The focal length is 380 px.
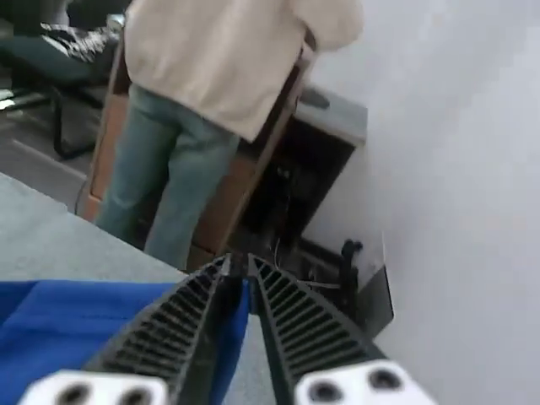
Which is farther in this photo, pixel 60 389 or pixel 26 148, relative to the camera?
pixel 26 148

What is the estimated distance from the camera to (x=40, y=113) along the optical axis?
75.70 inches

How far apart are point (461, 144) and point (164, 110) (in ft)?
3.40

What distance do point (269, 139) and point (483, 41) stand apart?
914 mm

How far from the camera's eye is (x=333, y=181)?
1.79 m

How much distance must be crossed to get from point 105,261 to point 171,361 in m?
0.46

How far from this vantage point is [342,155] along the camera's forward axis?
171.2 cm

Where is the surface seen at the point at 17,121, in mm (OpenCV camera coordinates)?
(-1167, -355, 1803)

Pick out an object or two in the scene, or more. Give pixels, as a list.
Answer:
- blue shirt (77, 338)

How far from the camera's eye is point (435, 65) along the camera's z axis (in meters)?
1.55

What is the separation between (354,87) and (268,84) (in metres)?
0.88

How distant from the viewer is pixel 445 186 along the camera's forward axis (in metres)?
1.38

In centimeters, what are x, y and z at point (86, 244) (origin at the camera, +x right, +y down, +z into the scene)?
(-23.8, 6.2, 50.9)

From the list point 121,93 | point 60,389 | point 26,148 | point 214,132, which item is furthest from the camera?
point 26,148

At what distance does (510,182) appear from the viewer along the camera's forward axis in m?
1.08

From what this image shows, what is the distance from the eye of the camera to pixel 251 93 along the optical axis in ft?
3.13

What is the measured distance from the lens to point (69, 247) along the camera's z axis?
493mm

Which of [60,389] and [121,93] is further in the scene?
[121,93]
